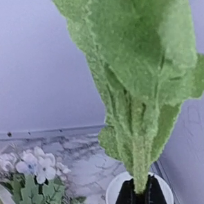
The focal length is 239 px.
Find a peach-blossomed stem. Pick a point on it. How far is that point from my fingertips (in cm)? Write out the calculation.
Where the fingertips would meet: at (139, 190), depth ~ 9.4 cm
Peach-blossomed stem: at (139, 79), depth ~ 7.5 cm
Forward = object depth - fingertip depth = 7.5 - 9.4 = -1.9 cm
Right of the fingertips ~ 0.0 cm
Down from the fingertips ~ -4.9 cm
Straight-line distance = sqrt(forward**2 + right**2 + down**2) = sqrt((-1.9)**2 + 0.0**2 + (-4.9)**2) = 5.3 cm
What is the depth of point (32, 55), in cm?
42.2
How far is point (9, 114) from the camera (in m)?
0.478
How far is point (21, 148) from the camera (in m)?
0.464
